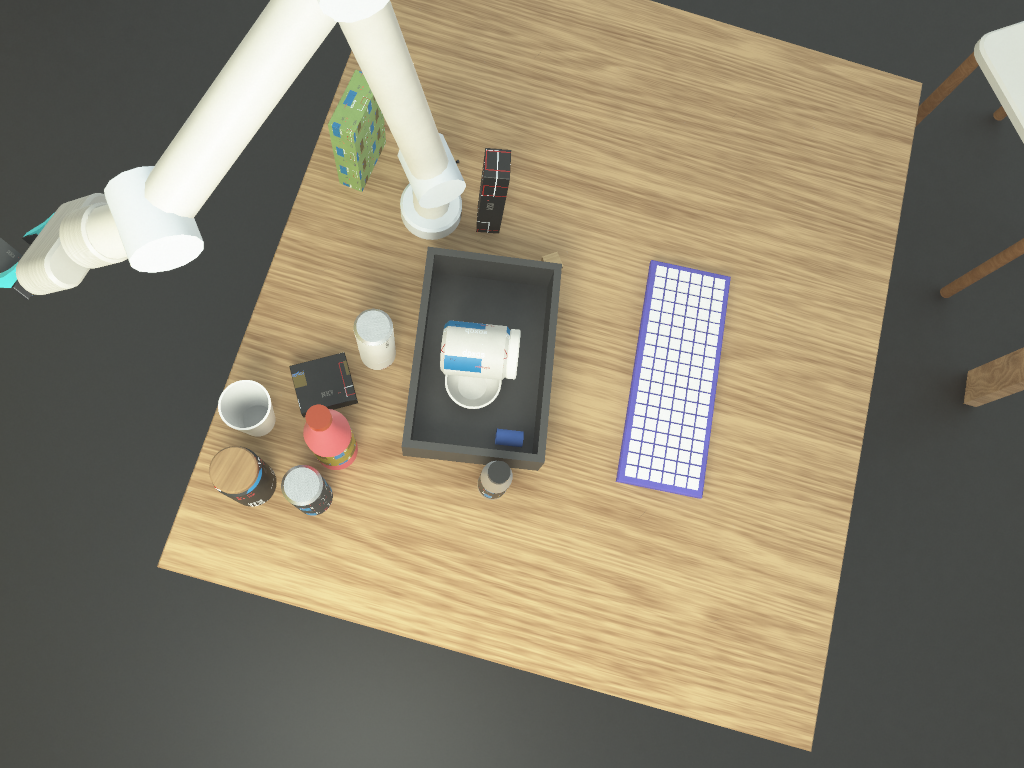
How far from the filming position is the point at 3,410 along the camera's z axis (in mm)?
1830

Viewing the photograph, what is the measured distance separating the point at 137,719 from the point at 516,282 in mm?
1164

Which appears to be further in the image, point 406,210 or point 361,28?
point 406,210

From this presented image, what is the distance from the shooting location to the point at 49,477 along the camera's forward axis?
180.6 cm

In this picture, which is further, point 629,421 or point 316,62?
point 316,62

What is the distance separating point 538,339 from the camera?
133.2 cm

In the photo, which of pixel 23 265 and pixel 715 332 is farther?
pixel 715 332

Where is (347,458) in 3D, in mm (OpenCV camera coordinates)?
(-229, 104, 1206)

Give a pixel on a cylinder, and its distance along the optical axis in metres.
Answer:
[509, 437], 1.266 metres

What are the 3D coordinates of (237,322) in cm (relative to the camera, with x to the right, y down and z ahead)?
(-60.9, -13.6, 192.5)

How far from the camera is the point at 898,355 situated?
206.1 cm

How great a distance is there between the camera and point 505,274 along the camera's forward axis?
4.337 feet

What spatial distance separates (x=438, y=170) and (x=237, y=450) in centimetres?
45.9

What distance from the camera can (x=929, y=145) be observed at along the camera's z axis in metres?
2.21

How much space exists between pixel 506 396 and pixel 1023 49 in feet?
4.35

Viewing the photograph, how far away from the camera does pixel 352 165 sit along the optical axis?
1.29m

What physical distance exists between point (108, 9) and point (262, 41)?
5.285 feet

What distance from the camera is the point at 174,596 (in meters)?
1.77
